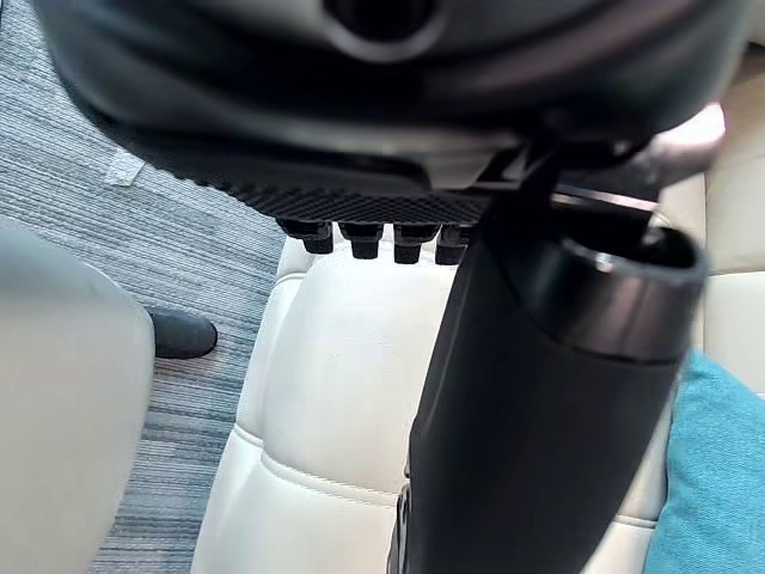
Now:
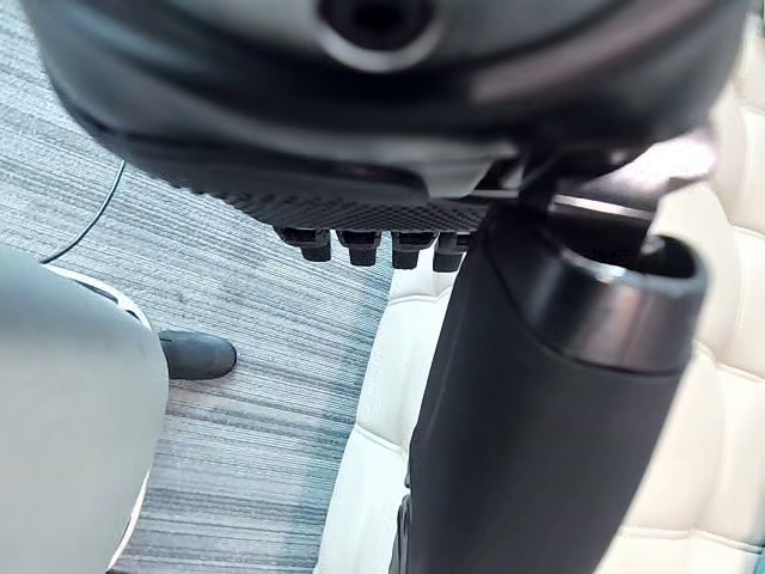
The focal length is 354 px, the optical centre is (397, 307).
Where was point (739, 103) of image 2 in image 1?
hidden
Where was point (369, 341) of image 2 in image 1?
[258, 329]
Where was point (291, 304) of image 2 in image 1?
[155, 288]
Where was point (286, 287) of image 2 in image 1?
[148, 269]
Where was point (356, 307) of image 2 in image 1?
[240, 292]
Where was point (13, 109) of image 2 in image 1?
out of view
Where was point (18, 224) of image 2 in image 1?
out of view
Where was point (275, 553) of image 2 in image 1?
out of view
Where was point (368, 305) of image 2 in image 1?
[255, 289]
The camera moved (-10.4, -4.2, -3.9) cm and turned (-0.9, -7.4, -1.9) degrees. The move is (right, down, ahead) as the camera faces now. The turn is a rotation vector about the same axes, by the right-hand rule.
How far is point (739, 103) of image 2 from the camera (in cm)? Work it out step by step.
Match in image 1: hidden, so can't triangulate
Depth by eye ≈ 43.2 cm
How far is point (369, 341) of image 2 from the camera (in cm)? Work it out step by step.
Match in image 1: (258, 329)
Lens distortion: small
With the camera's turn undone = (258, 329) rotated by (0.9, 7.4, 1.9) degrees = (308, 319)
Shift in x = 308 - 369 = -61 px
Pixels from centre = 308 - 397 = -89 px
Depth = (focal length · move right - pixels from centre · move ahead) / shift = (354 · (-10.4) - (-89) · (-3.9)) / (-61) = (-3681.6 - 347.1) / (-61) = -4028.7 / (-61) = 66.0 cm
